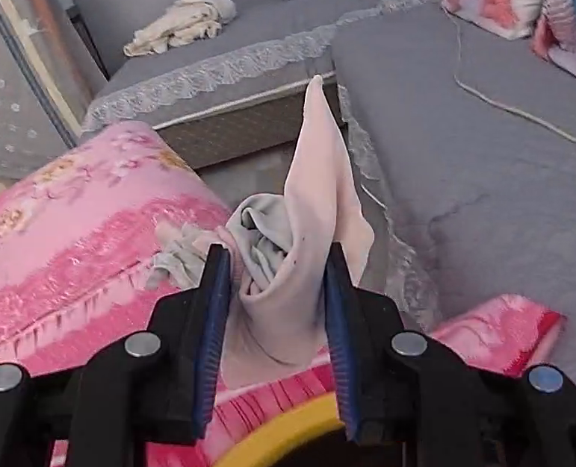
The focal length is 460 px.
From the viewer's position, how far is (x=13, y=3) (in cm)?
162.8

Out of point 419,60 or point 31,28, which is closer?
point 419,60

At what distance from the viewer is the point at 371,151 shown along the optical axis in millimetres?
935

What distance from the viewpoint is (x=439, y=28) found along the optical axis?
1067 millimetres

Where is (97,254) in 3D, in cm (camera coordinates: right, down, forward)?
(-21.5, 3.0, 49.4)

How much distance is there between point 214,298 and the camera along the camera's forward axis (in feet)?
0.333

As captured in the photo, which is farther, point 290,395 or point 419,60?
point 419,60

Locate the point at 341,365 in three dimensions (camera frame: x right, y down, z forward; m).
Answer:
(0.011, 0.027, 0.089)

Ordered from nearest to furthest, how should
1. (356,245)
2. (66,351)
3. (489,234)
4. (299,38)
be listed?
(356,245) → (66,351) → (489,234) → (299,38)

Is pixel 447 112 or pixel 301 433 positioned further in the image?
pixel 447 112

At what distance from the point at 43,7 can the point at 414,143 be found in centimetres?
187.6

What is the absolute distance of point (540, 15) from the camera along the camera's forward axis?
87.3cm

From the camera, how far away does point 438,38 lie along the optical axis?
101.4 cm

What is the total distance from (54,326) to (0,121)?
2.102 meters

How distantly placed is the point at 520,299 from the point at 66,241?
1.729ft

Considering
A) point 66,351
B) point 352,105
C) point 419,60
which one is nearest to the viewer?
point 66,351

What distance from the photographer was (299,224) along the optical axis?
12.3 centimetres

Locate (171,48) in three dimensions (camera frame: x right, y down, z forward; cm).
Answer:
(-50.7, -78.7, 181.8)

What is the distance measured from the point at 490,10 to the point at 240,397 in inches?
41.12

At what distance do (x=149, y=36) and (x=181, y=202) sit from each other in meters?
1.580

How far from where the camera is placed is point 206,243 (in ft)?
0.427

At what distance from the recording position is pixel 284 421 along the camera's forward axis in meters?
0.307

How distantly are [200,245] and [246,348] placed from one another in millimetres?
33
